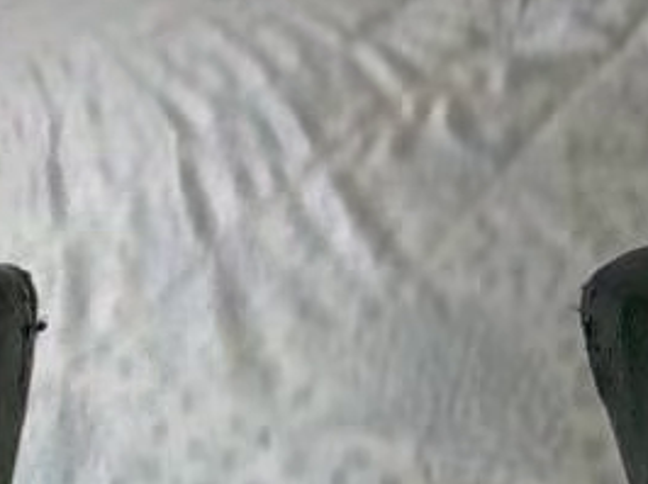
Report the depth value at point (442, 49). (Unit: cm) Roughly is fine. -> 66 centimeters.
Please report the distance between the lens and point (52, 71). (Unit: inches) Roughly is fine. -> 30 inches.
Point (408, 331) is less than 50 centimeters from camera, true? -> Yes.
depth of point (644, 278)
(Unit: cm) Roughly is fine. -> 10 centimeters.
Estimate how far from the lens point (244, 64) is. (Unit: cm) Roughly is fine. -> 70 centimeters.
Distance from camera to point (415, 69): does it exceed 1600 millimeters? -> No.
